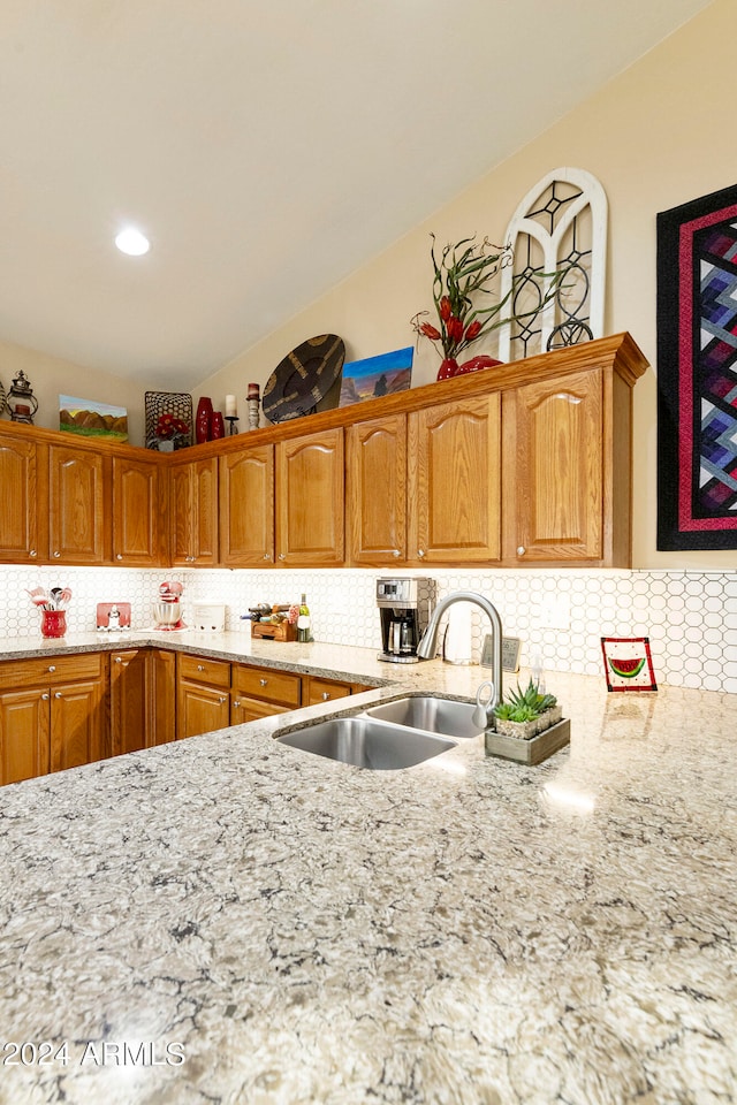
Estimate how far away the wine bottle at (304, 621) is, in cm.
323.2
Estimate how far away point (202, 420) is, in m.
3.833
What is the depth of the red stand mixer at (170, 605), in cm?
391.6
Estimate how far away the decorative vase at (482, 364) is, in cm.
241.8
